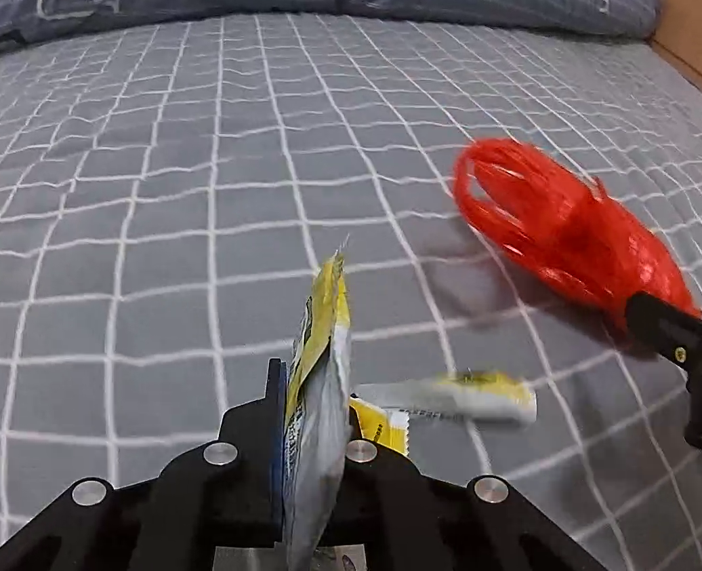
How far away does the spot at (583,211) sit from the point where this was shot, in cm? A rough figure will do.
around 16 centimetres
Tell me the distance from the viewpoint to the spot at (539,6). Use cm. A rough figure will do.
around 61 centimetres
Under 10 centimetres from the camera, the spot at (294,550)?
yes
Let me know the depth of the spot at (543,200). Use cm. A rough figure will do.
around 15 centimetres
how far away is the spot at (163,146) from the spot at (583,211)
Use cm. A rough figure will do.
around 27 centimetres
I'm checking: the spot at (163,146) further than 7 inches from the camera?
yes
